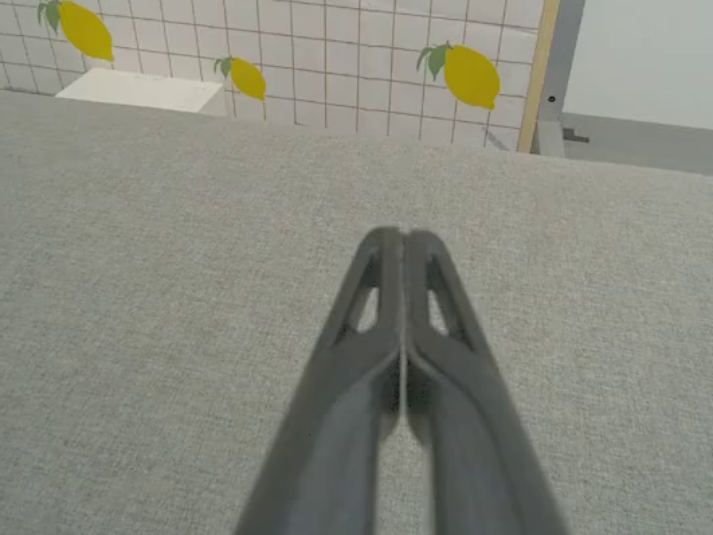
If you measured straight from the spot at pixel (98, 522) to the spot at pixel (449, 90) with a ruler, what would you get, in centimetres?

It comes to 80.2 cm.

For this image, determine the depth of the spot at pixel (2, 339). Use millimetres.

Looks like 297 mm.

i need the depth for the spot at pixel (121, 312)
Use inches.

The depth is 12.2 in.

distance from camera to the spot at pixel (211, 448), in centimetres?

Somewhere near 26.0 cm.

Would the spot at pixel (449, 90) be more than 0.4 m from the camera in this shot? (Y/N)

Y

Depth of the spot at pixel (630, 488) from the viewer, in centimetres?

Roughly 25.0 cm from the viewpoint.

